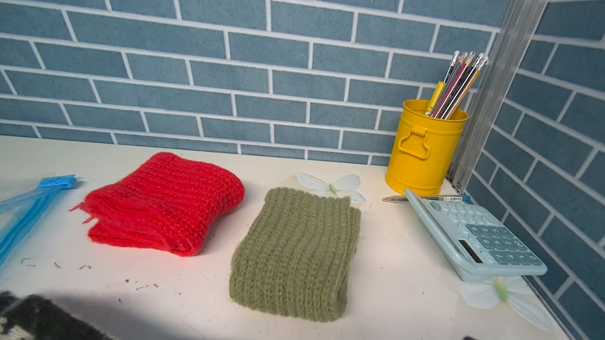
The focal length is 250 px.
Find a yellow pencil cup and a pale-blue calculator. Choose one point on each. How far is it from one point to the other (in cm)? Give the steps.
Yellow pencil cup: at (428, 137), depth ≈ 35.3 cm
Pale-blue calculator: at (483, 250), depth ≈ 29.0 cm
Gap in the image plane ≈ 14.1 cm
Depth gap = 35.3 - 29.0 = 6.3 cm
Straight-line distance = √(gap in the image plane² + depth gap²) = √(14.1² + 6.3²) = 15.4 cm
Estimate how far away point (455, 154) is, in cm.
49.5
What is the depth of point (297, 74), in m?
0.415
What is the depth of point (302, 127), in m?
0.462
